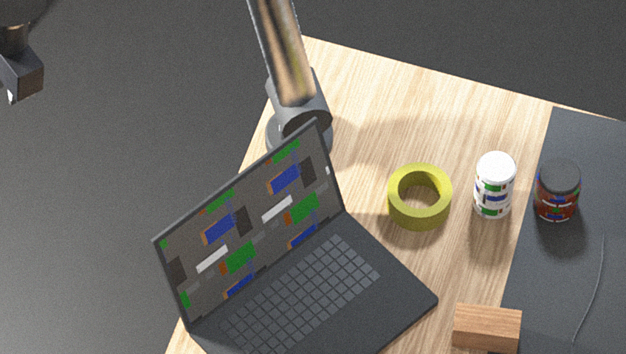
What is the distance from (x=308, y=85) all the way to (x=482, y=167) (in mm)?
319

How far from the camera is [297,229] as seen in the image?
151.40 inches

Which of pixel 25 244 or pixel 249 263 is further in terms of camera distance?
pixel 25 244

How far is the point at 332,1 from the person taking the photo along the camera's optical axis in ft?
16.108

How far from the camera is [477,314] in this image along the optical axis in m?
3.748

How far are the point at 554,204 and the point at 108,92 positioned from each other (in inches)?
49.90

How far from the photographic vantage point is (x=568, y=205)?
152.06 inches

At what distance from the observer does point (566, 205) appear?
12.661ft

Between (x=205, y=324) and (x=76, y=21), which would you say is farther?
(x=76, y=21)

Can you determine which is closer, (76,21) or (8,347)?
(8,347)

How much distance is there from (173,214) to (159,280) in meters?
0.155

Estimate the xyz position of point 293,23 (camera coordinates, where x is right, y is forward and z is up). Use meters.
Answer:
(-0.031, 3.643, 0.243)

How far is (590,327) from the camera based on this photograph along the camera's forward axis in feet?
12.471

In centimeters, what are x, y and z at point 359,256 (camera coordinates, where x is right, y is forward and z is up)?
(7.9, 385.8, -13.3)

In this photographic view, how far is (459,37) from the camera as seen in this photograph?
15.950ft

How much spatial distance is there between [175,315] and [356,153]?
0.703 metres

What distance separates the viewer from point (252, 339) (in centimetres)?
377.3

